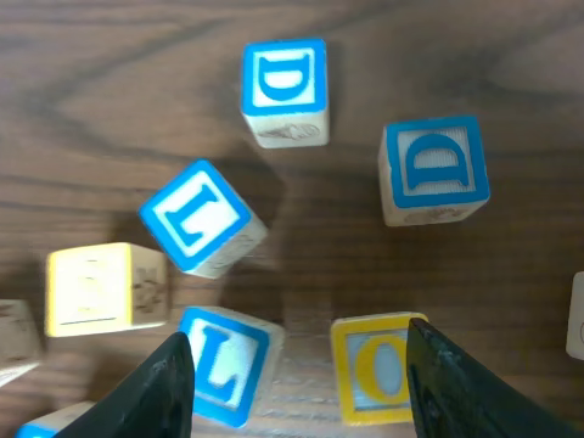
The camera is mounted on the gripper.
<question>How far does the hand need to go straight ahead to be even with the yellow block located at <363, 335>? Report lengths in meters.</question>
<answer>Around 0.023 m to go.</answer>
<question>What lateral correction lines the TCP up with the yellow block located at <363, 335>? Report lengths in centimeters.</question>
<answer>Best guess: 2.3 cm right.</answer>
